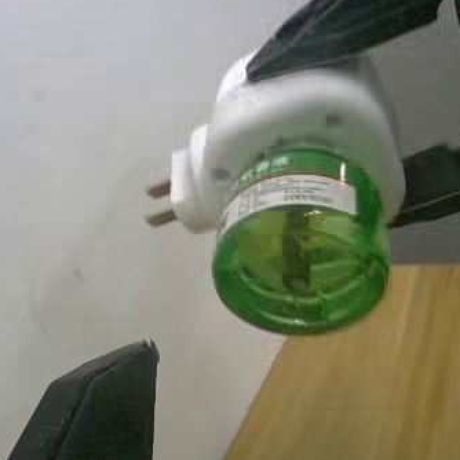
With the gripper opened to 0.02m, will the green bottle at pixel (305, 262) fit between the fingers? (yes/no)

no

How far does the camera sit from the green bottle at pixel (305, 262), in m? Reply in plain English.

The camera sees the green bottle at pixel (305, 262) at a depth of 0.127m.

